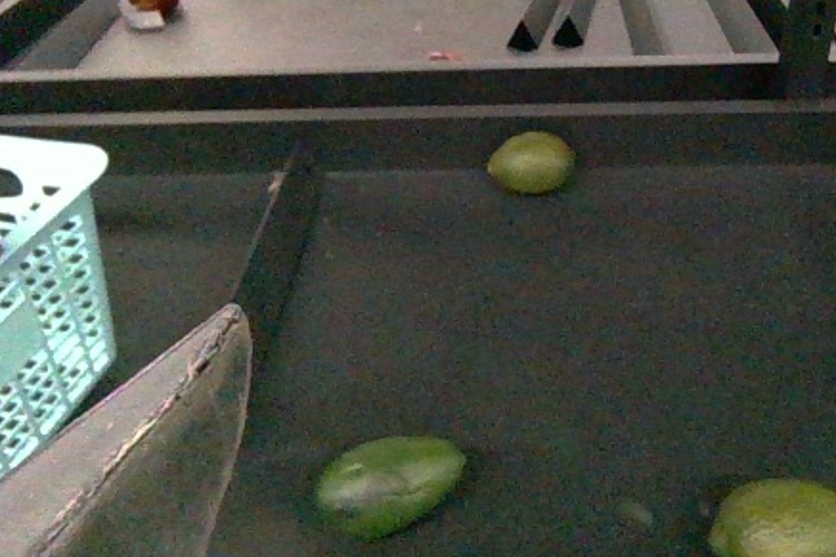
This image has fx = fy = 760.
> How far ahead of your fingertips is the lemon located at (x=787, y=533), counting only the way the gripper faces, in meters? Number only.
0.197
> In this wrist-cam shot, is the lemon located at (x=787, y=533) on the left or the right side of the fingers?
right
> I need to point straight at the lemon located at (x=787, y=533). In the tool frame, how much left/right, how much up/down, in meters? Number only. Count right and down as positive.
(0.157, 0.331)
